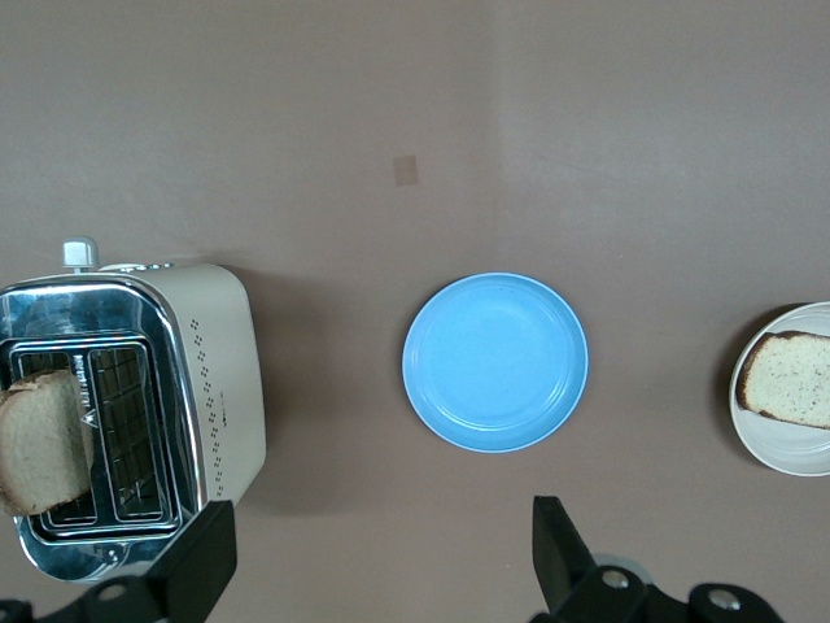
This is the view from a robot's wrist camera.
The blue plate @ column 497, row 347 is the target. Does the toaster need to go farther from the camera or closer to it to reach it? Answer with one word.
Farther.
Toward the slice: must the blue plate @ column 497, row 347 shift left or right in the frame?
Left.
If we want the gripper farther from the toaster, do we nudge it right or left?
Right.
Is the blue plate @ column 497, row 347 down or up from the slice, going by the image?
Up.
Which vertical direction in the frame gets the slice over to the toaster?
Up.
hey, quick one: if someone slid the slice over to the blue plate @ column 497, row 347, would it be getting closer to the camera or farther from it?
Farther.
